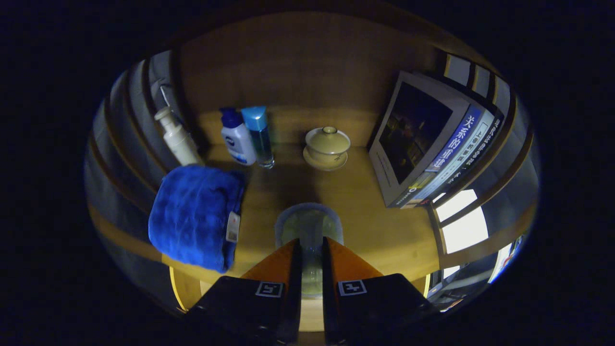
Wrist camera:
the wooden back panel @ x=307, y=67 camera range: 20.5 cm.
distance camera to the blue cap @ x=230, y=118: 22.0 cm.
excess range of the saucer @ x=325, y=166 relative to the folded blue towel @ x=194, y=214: 12.8 cm.
